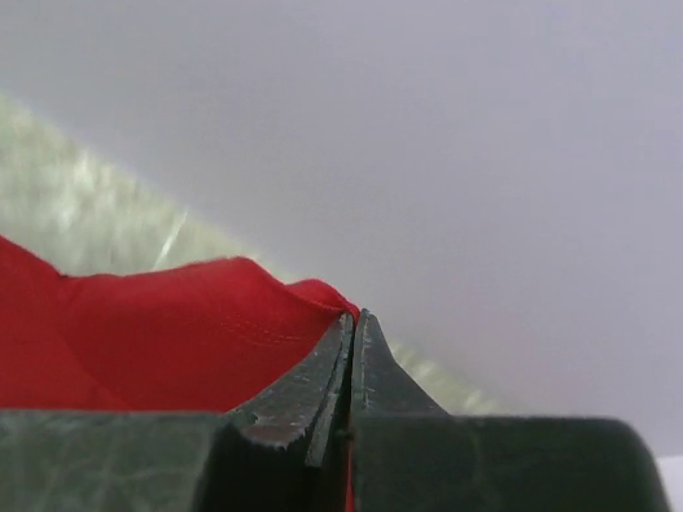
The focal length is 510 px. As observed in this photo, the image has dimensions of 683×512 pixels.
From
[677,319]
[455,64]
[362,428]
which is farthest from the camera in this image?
[677,319]

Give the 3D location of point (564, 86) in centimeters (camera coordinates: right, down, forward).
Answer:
(13.3, -10.1, 29.4)

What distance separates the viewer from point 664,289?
376mm

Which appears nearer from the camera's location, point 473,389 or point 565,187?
point 565,187

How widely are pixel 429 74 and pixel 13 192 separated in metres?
0.442

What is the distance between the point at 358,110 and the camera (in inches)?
14.97

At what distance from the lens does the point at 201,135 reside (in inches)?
19.08

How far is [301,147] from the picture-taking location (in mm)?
438

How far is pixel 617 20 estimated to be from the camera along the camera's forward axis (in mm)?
255

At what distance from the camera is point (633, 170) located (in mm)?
315

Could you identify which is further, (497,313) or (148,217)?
(148,217)

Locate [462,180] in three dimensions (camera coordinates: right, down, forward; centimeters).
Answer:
(9.3, -5.8, 38.6)

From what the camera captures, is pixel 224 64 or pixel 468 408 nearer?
pixel 224 64

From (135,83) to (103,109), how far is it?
0.232 feet

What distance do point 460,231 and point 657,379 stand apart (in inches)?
9.58

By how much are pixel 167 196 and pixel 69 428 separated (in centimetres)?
58.7

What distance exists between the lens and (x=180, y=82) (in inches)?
17.44

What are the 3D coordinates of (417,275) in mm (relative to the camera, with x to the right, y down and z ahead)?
(76, 19, 502)

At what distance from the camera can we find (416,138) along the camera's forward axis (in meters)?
0.375

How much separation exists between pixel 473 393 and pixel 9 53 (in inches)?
24.36

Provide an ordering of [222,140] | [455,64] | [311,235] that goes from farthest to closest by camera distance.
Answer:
[311,235] → [222,140] → [455,64]

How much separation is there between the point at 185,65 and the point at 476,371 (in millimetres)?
444

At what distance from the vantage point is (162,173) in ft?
1.840
